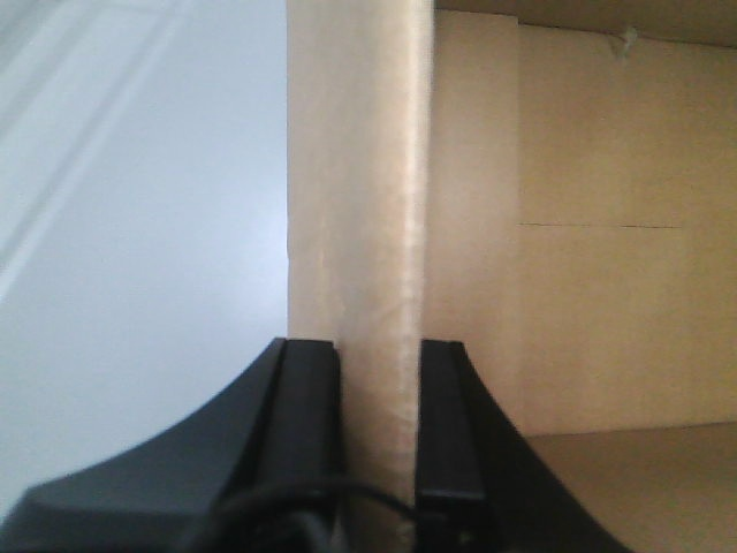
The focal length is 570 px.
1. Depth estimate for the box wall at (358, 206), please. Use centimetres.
10.8
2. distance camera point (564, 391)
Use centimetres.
35.9
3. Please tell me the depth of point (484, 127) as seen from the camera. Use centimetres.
35.2
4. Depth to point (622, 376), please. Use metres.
0.361
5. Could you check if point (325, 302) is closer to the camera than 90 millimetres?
no
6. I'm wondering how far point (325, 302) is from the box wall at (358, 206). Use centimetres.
3.1
